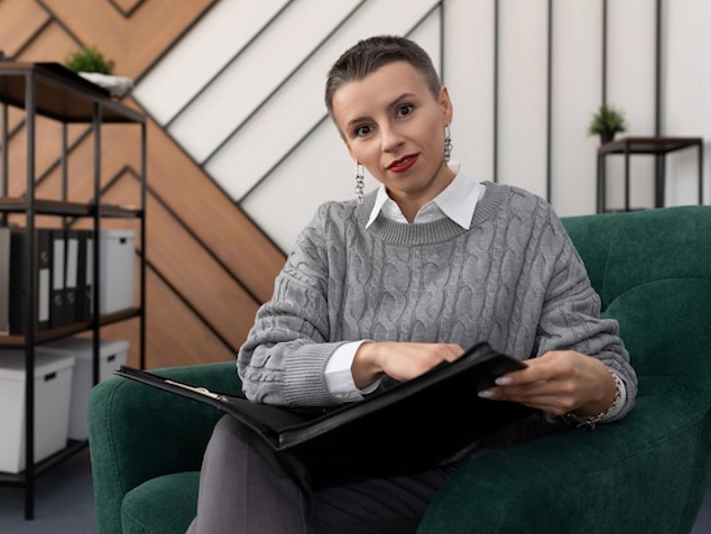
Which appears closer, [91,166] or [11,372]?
[11,372]

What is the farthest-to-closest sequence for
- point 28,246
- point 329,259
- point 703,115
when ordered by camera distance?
1. point 703,115
2. point 28,246
3. point 329,259

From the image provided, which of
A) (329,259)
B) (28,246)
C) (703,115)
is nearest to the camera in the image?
(329,259)

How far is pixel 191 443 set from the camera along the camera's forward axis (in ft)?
4.27

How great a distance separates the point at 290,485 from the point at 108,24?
290 cm

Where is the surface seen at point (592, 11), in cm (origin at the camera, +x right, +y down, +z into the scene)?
(101, -109, 318)

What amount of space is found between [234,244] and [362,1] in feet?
3.94

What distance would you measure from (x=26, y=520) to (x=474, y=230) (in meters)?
1.56

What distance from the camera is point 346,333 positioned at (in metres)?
1.15

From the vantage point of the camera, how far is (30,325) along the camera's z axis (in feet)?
6.56

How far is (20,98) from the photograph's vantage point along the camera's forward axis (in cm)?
248

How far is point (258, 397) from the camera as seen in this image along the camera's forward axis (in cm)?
103

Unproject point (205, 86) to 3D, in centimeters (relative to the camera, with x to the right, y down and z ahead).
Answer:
(-67, -80, 328)

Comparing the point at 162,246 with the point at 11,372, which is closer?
the point at 11,372

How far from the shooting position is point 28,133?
6.65 feet

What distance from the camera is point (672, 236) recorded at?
1277 mm

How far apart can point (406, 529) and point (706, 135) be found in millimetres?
2433

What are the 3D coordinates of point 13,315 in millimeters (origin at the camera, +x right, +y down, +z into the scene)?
(-980, 138, 2094)

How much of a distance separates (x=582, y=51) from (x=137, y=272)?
2.16 meters

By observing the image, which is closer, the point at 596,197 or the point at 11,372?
the point at 11,372

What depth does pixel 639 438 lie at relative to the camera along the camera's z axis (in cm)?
96

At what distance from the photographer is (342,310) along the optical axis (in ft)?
3.84

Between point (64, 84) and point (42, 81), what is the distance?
7cm
